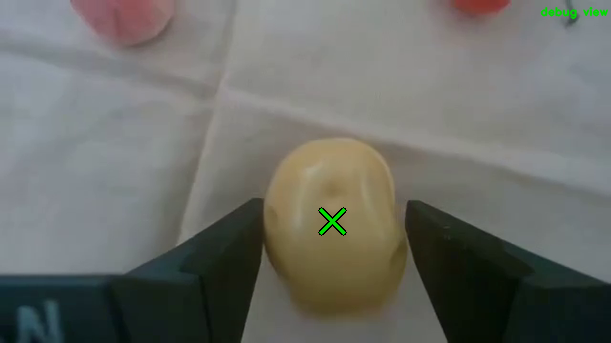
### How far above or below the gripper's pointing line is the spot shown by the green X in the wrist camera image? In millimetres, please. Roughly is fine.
up 11

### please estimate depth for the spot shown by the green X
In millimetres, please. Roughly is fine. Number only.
87

